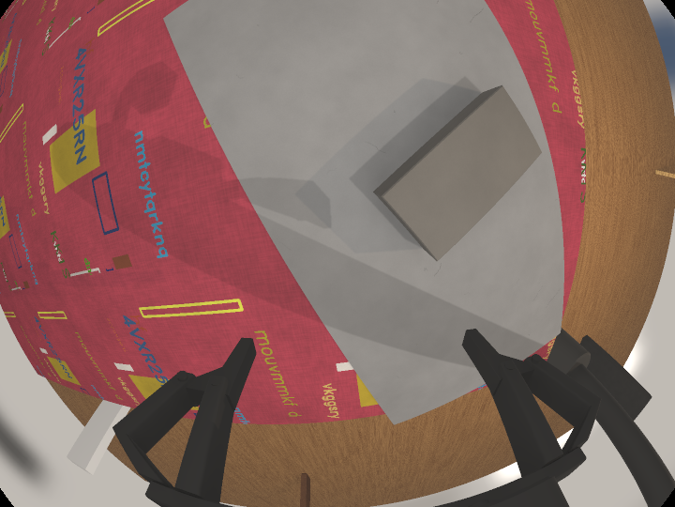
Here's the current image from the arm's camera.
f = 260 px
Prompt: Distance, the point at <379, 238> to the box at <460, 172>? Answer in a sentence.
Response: A string stretched from the point at <379, 238> to the box at <460, 172> would measure 0.080 m.

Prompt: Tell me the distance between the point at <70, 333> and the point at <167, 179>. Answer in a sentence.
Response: The point at <70, 333> and the point at <167, 179> are 0.334 m apart.

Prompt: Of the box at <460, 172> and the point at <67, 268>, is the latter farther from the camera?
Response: yes

